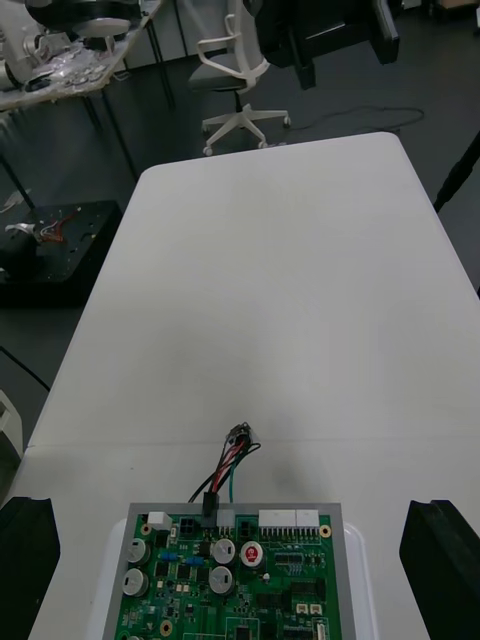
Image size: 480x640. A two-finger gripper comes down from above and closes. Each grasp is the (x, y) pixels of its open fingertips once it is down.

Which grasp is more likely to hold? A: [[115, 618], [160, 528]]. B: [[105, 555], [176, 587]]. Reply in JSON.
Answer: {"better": "B", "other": "blocked"}

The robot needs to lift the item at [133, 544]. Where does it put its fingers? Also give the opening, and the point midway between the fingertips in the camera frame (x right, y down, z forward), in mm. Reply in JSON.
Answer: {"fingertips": [[116, 570], [162, 565]], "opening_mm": 40, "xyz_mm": [-80, 208, 327]}

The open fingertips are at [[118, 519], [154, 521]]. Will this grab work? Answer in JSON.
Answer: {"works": false, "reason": "finger_hits_object"}

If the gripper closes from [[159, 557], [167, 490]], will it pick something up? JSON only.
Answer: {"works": true}

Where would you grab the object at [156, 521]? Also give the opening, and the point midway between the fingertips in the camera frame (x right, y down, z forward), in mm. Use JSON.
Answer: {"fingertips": [[159, 542], [164, 503]], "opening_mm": 32, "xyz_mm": [-64, 178, 345]}

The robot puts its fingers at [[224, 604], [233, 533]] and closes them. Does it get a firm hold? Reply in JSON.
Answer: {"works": true}

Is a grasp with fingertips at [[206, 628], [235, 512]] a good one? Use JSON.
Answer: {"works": true}

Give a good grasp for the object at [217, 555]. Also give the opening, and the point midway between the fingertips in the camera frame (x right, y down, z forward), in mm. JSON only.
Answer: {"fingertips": [[224, 527], [225, 611]], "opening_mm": 58, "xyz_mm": [-8, 199, 315]}

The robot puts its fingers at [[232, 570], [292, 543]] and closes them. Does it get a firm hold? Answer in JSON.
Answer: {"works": false, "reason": "blocked"}

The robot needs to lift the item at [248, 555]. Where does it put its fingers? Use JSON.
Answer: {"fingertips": [[250, 527], [258, 589]]}

